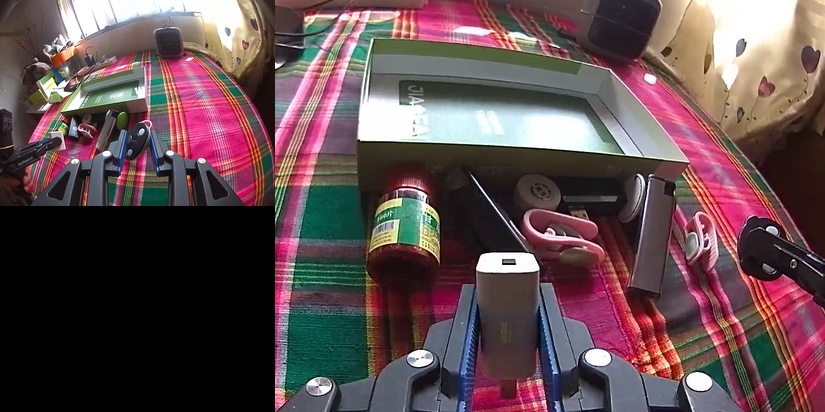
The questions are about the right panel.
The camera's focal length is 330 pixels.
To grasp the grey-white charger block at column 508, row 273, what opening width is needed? 0.017 m
